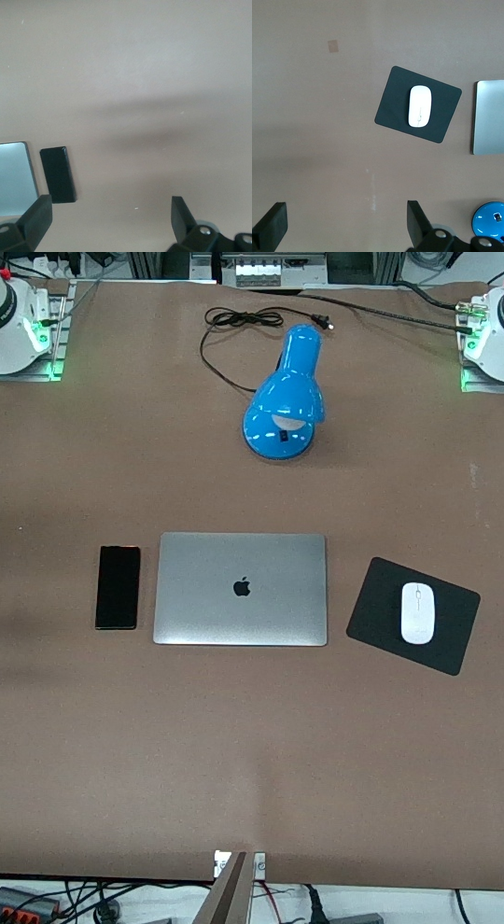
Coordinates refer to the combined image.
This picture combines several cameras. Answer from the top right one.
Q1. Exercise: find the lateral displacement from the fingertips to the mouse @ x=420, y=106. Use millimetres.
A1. right: 172

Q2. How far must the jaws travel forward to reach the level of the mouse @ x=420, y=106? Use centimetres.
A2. 39.5

